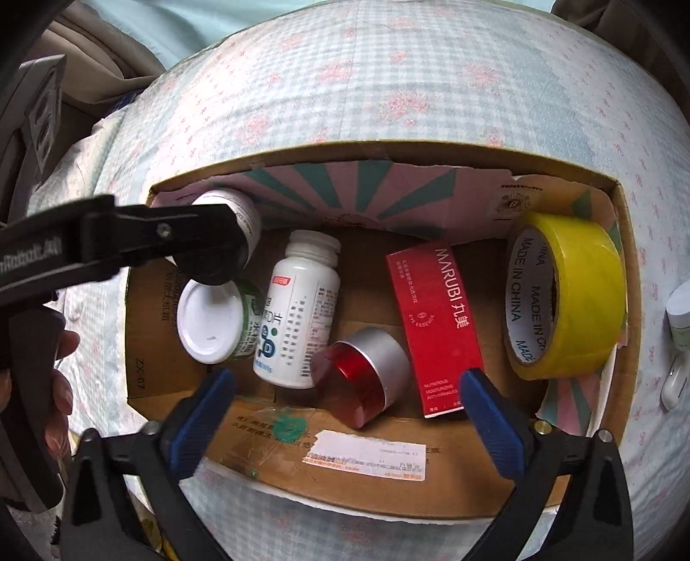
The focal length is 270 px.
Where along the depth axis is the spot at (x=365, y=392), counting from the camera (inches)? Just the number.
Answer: 5.6
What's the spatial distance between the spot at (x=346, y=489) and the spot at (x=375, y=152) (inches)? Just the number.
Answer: 6.3
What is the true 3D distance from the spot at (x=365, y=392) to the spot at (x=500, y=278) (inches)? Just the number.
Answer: 4.9
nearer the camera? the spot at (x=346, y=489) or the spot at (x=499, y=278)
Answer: spot at (x=346, y=489)
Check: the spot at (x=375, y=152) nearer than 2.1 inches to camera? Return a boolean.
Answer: false
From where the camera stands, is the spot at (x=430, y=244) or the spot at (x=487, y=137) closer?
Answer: spot at (x=430, y=244)
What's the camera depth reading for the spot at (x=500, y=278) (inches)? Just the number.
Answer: 6.7
